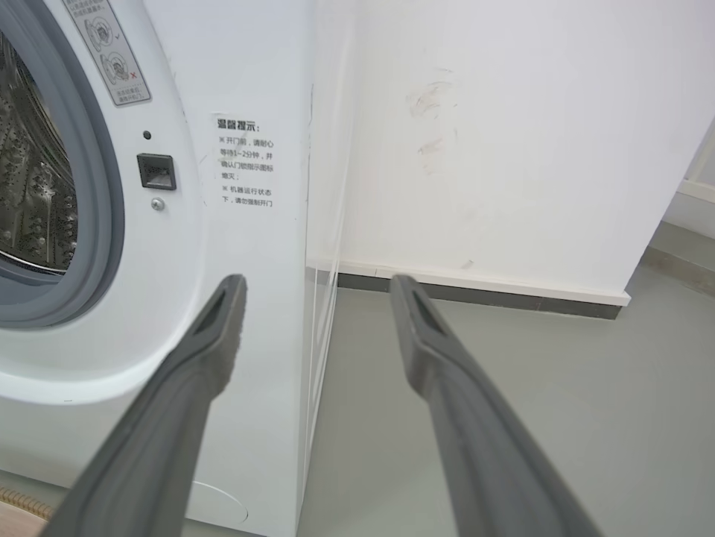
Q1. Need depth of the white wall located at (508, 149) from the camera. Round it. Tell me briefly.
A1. It's about 76 cm away.

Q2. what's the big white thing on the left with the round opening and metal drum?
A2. it's a front-loading washing machine.

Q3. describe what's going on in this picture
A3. a gripper's two grey fingers reach out in front of a white washing machine that stands on a grey floor near a scuffed white wall.

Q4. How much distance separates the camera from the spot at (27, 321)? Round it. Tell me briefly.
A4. About 30 cm from the camera.

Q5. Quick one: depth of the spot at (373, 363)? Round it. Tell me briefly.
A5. I'd estimate 74 cm.

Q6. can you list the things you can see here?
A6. a front-loading washing machine, two grey gripper fingers, a white wall with a dark strip at its base, and a grey floor.

